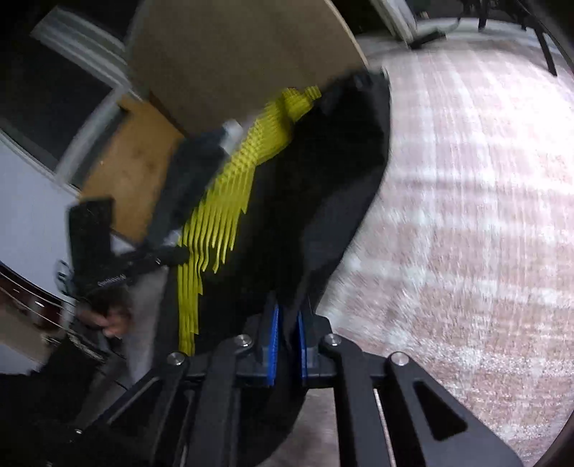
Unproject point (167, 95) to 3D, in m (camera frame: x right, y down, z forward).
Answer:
(-0.338, -0.413, 0.463)

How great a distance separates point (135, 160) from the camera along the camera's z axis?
0.534 m

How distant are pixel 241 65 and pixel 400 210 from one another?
1.320 feet

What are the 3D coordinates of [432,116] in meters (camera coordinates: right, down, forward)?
(0.160, -0.136, 0.175)

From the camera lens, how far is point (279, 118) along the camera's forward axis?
0.902 feet

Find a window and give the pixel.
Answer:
[68,75]

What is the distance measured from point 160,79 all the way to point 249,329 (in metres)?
0.667

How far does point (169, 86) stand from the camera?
1.409ft

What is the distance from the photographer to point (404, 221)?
15.8 cm

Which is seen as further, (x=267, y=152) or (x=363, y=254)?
(x=267, y=152)

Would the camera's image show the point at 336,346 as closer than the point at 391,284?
Yes

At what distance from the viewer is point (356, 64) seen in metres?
0.253

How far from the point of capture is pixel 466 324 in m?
0.098

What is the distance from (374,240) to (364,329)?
0.071m

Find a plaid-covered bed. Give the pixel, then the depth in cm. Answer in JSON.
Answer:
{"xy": [466, 187], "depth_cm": 13.1}

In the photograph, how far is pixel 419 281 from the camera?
13.3cm

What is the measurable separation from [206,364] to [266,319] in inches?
1.37

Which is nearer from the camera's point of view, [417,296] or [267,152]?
[417,296]

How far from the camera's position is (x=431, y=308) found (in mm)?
119
